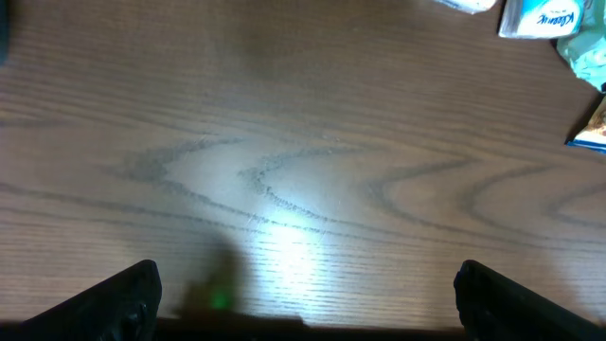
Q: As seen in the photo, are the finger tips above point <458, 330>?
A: Yep.
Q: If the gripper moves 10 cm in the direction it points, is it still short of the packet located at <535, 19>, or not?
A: Yep
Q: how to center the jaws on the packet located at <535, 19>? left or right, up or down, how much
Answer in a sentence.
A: The planar move that aligns the end effector with the packet located at <535, 19> is 17.5 cm to the right and 7.4 cm up.
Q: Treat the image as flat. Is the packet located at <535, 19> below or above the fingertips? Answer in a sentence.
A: The packet located at <535, 19> appears above the fingertips in the image.
